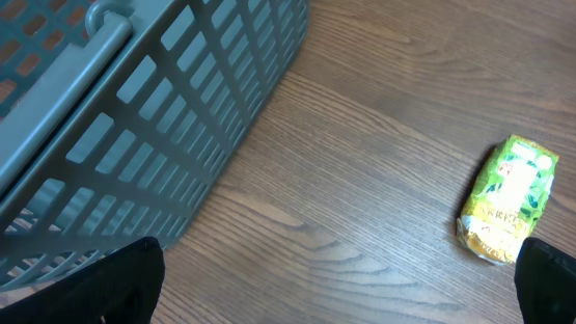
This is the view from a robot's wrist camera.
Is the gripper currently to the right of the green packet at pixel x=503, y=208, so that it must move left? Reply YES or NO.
NO.
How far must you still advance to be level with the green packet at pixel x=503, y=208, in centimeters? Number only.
20.9
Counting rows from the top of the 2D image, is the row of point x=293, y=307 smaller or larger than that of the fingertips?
Larger.
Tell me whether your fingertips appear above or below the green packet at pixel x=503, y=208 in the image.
Below.
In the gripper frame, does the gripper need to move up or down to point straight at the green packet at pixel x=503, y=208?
down
